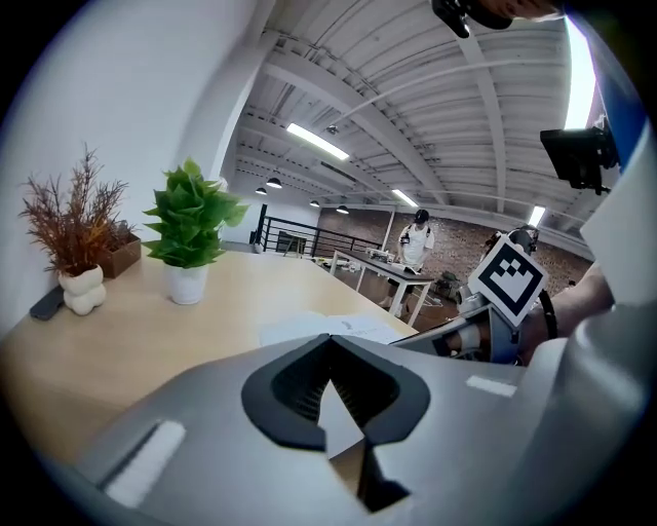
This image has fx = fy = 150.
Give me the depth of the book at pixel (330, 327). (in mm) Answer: Depth: 344 millimeters.
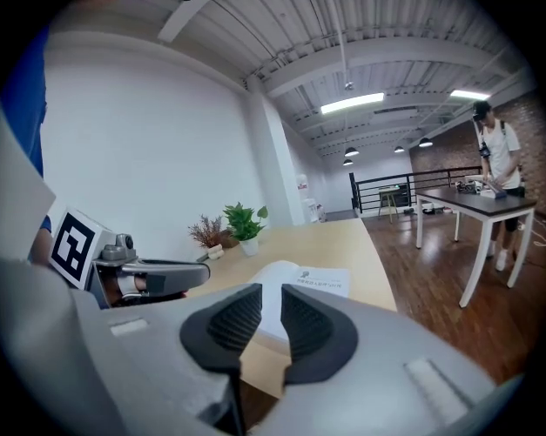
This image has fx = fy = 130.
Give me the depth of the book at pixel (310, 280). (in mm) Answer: Depth: 362 millimeters.
